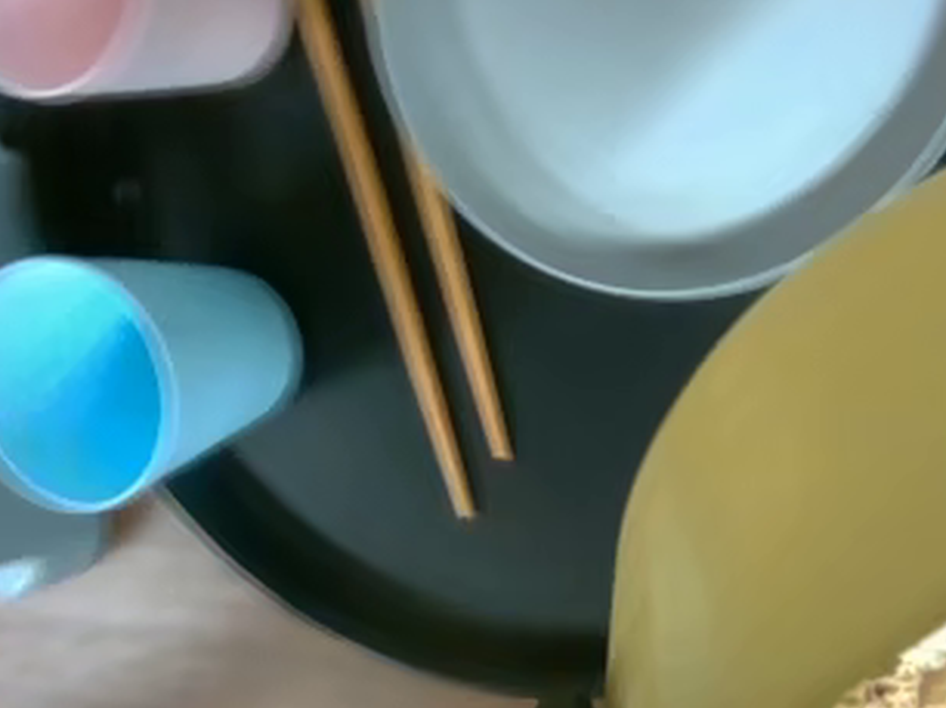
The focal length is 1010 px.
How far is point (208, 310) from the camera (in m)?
0.32
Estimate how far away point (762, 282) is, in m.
0.31
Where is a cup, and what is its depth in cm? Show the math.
Pixel: (54, 369)
Endpoints: (120, 501), (131, 260)
Apparent size = √((131 - 120)² + (501 - 260)²) = 241 px
Physical size ≈ 7.2 cm
Distance = focal length × physical size / apparent size = 1010 × 7.2 / 241 = 30.2 cm
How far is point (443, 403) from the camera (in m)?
0.35
